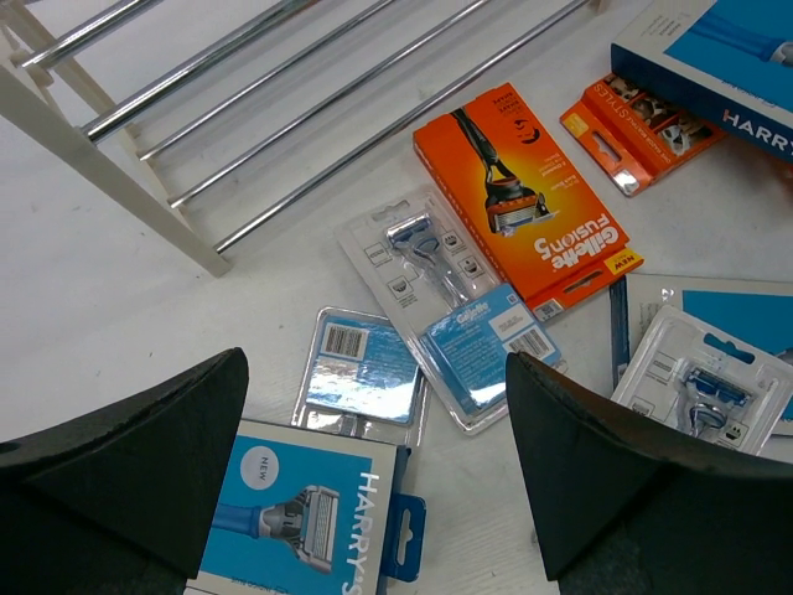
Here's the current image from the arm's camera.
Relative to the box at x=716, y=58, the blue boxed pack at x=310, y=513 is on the left in the image.
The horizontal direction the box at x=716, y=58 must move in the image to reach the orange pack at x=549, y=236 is left.
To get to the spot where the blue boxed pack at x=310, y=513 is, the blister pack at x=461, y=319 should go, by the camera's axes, 0.104 m to the left, 0.125 m down and 0.047 m back.
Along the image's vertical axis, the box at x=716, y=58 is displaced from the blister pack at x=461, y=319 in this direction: up.
